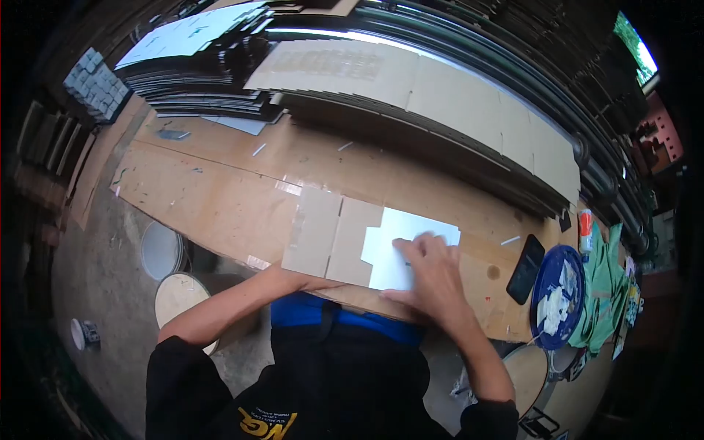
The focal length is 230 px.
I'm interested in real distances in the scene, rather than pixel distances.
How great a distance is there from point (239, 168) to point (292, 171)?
0.123 meters

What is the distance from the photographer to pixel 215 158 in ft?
1.465

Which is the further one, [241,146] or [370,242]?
[241,146]

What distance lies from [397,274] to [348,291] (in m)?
0.089

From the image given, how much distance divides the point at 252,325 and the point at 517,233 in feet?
4.015

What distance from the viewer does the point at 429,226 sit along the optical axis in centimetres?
39.7

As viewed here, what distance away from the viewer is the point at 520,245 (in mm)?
425

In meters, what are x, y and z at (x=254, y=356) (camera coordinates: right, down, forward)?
(-0.516, 0.735, 1.019)

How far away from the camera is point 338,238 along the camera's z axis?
14.63 inches

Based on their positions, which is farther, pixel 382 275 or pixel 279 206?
pixel 279 206

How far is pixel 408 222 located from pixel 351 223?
0.341 ft

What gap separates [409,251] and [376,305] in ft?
0.412

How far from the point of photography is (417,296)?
30.3 cm

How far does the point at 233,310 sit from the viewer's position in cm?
30.4

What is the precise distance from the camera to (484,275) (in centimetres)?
40.9

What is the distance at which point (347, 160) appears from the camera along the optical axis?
44.8cm

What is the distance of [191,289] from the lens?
69.1 centimetres

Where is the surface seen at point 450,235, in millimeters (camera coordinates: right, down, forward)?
(198, 22, 402)

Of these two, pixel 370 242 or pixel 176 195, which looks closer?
pixel 370 242

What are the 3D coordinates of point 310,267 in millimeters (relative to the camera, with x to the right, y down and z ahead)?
(-59, 68, 350)

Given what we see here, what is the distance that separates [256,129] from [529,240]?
2.337ft
